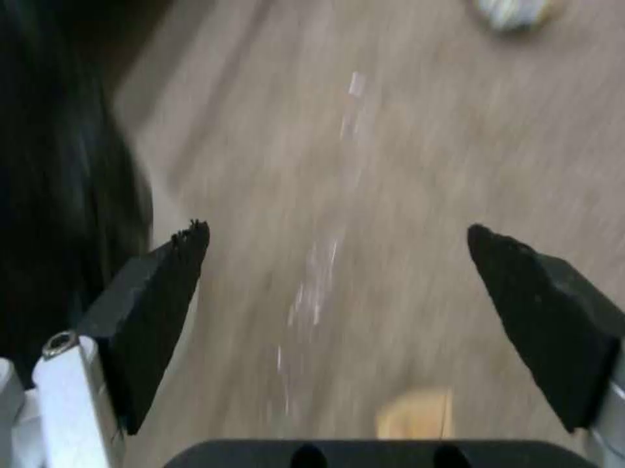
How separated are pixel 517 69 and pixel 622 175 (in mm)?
190

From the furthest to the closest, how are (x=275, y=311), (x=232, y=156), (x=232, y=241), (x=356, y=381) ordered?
(x=232, y=156)
(x=232, y=241)
(x=275, y=311)
(x=356, y=381)

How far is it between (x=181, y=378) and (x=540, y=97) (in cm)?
61.5

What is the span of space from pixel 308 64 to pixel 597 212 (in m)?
0.503

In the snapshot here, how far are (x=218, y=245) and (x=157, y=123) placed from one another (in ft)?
1.050

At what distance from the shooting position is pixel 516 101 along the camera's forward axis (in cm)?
48.4

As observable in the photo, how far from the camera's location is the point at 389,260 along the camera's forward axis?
1.421 ft

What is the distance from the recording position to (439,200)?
1.478 feet

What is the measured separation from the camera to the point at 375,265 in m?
0.436

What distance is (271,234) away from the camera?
49.9cm

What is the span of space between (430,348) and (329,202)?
216 mm

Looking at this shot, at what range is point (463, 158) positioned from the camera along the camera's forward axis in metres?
0.467

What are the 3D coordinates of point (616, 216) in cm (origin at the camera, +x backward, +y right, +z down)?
(-38.5, 37.2, -1.7)

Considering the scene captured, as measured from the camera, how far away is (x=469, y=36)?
562 mm

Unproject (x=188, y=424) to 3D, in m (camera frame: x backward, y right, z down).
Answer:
(-0.413, -0.164, 0.188)

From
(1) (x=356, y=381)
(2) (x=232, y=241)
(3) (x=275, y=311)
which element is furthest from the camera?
(2) (x=232, y=241)

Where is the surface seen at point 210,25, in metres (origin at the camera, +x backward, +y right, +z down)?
(-0.792, -0.259, -0.397)

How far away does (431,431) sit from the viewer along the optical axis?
29.5cm

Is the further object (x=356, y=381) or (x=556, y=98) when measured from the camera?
(x=556, y=98)

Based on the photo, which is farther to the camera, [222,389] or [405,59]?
[405,59]

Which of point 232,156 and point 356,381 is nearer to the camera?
point 356,381

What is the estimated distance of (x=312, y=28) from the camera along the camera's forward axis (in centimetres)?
68.5

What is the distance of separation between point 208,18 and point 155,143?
318mm
